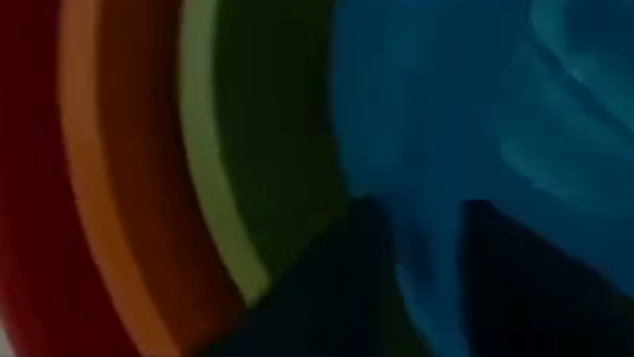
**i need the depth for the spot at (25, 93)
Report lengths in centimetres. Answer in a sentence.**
The estimated depth of the spot at (25, 93) from the camera is 13.3cm.

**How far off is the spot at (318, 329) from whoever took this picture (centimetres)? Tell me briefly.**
From the lens, the spot at (318, 329) is about 6.5cm away.

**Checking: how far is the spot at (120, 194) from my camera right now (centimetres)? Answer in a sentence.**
In camera coordinates, the spot at (120, 194) has a depth of 14.0cm.

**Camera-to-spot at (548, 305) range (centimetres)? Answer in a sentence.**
The camera sees the spot at (548, 305) at a depth of 6.9cm.

